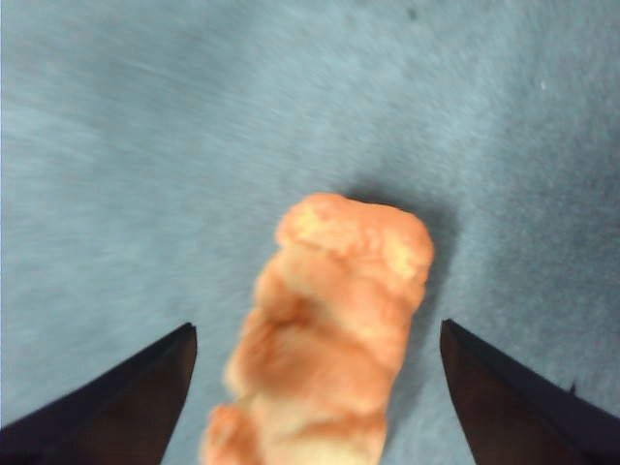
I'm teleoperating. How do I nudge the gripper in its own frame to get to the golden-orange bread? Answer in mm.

left by 2; down by 16; forward by 8

